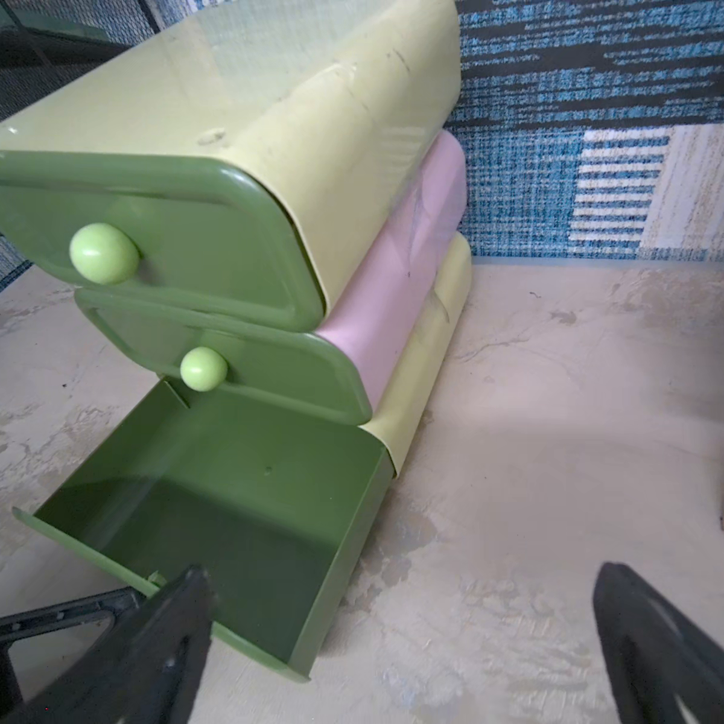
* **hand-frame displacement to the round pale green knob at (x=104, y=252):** left by 5.1 inches / up by 1.9 inches / forward by 4.3 inches
